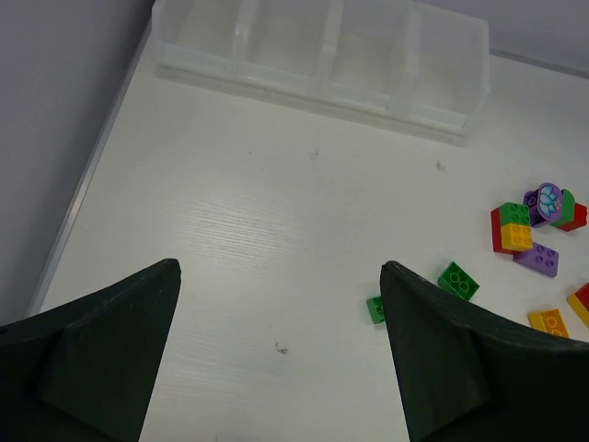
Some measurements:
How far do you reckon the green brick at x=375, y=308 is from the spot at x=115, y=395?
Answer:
About 38.4cm apart.
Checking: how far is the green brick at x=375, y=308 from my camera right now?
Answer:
It's 44.6cm away.
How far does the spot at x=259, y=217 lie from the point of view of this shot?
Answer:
Close to 48.0cm.
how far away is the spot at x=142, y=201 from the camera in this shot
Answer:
Roughly 46.7cm.
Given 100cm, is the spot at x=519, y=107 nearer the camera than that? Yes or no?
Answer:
Yes.
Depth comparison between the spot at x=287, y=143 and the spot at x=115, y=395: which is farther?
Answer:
The spot at x=287, y=143 is further away.
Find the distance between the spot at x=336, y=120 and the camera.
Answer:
It's about 54.6cm away.
